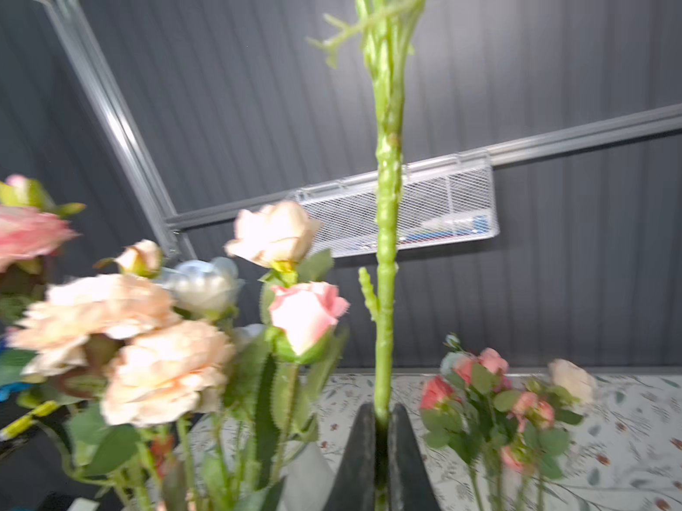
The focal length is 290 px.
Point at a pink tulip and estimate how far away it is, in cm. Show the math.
Pixel: (307, 307)
Edges: (290, 287), (325, 332)
Size in the image = √((325 - 290)² + (332 - 287)²) = 57 px
Physical size ≈ 3.9 cm
Depth = focal length × physical size / size in the image = 290 × 3.9 / 57 = 19.8 cm
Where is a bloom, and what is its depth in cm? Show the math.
Pixel: (275, 232)
Edges: (259, 264), (287, 200)
Size in the image = √((287 - 259)² + (264 - 200)²) = 70 px
Physical size ≈ 6.2 cm
Depth = focal length × physical size / size in the image = 290 × 6.2 / 70 = 25.7 cm
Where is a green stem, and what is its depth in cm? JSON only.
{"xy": [292, 368], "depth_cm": 21.7}
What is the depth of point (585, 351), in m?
0.64
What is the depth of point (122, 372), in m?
0.18
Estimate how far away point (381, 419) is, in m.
0.09
